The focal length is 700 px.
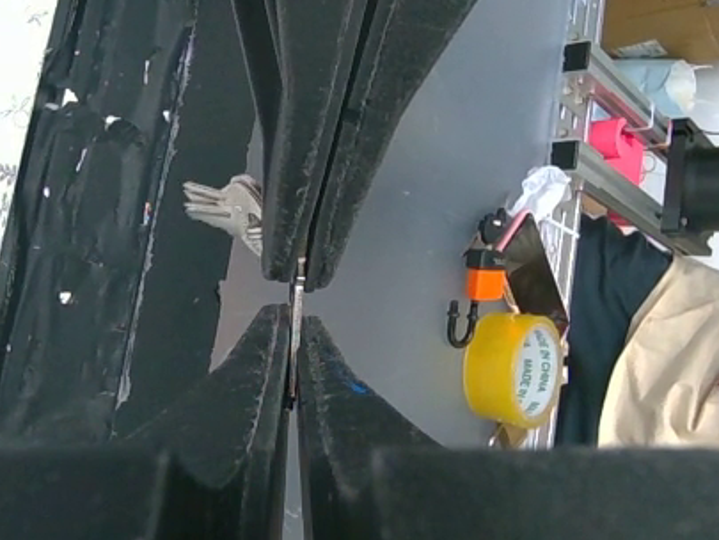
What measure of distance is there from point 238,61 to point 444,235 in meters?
0.248

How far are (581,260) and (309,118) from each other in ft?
3.080

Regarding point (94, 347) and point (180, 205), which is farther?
point (180, 205)

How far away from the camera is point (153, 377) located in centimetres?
37.3

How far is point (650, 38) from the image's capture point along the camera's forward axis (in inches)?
81.17

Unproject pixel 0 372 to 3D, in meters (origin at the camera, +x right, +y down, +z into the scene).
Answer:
(-0.167, 0.048, 0.311)

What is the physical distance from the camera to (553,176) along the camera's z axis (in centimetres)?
69.4

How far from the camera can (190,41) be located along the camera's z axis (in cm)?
38.0

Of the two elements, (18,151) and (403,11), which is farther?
(18,151)

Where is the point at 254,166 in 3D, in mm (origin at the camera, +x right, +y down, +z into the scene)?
(-64, -63, 418)

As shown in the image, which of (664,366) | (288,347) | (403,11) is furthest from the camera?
(664,366)

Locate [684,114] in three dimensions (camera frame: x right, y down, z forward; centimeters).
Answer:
(93.4, -45.0, 206.7)

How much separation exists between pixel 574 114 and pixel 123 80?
1.777ft

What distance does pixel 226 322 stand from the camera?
409mm

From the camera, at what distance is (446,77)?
577 millimetres

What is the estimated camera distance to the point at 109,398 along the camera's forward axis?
1.160ft

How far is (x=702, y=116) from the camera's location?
2.241 metres

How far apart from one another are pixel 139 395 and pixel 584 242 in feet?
2.522

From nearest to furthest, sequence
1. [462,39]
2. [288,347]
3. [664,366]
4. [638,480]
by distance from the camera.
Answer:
[638,480], [288,347], [462,39], [664,366]

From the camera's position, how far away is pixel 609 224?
102.1 centimetres

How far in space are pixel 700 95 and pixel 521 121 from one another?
186.6cm

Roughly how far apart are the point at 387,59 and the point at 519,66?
605 millimetres

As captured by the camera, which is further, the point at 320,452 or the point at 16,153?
the point at 16,153
